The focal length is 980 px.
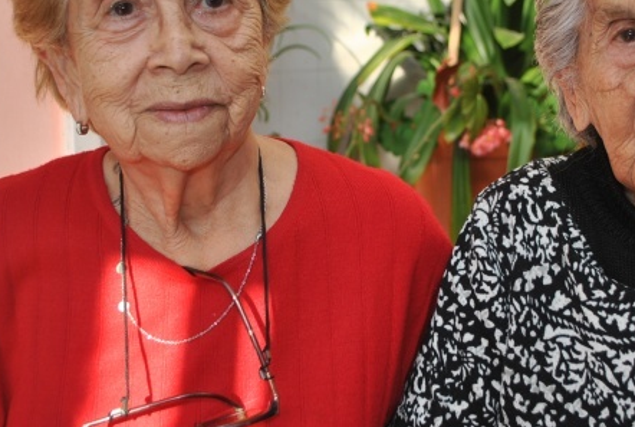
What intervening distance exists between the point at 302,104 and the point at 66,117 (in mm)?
2021

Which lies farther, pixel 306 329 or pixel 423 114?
pixel 423 114

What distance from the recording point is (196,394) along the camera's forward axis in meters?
1.32

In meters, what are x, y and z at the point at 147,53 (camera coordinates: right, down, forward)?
(-0.21, -0.20, 1.24)

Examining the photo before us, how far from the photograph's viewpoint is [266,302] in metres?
1.35

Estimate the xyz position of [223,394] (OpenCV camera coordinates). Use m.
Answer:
(-0.13, 0.24, 1.33)

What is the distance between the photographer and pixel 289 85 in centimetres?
403

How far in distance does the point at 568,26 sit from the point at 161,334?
0.67 m

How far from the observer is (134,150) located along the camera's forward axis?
1279mm

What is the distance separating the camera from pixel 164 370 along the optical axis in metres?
1.33

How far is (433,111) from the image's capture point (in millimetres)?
3686

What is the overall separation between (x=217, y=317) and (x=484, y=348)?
1.21ft

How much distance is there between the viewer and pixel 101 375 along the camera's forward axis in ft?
4.36

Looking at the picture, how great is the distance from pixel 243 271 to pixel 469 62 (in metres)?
2.40

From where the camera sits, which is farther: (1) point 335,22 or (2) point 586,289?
(1) point 335,22

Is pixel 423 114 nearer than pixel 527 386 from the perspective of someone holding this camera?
No

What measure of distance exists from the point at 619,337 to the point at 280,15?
65 cm

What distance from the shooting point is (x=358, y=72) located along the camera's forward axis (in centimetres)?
409

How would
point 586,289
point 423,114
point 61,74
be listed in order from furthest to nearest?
1. point 423,114
2. point 61,74
3. point 586,289

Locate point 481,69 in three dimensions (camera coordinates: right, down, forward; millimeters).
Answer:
(594, -519, 3493)

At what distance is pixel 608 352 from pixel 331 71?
3.15m

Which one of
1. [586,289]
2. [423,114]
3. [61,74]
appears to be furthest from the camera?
[423,114]

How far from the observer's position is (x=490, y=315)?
3.96 feet
